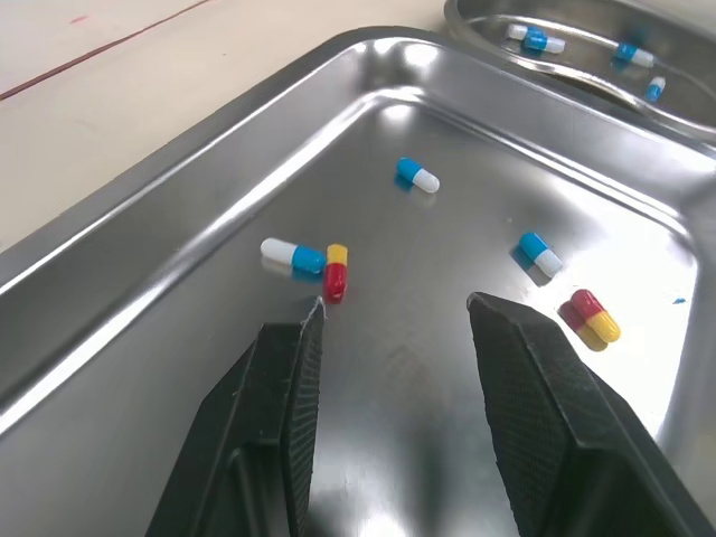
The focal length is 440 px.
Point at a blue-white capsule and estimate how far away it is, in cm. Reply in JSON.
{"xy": [293, 255], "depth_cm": 15.0}
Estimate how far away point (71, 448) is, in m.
0.111
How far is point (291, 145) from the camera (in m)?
0.180
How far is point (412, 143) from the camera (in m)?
0.198
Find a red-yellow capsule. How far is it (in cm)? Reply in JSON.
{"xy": [333, 272], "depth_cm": 14.7}
